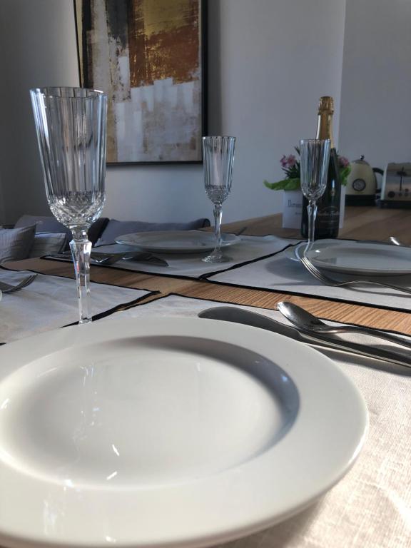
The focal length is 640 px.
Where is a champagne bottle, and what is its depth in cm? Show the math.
Location: (332, 181)
Opposite edges: (324, 237), (328, 97)
Apparent size = sqrt((328 - 324)^2 + (237 - 97)^2) = 140 px
Actual size: about 31.0 cm
Distance from the camera = focal length * actual size / apparent size = 640 * 31.0 / 140 = 141.7 cm
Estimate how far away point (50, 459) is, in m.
0.606
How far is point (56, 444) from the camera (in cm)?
61.8
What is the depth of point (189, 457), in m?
0.606
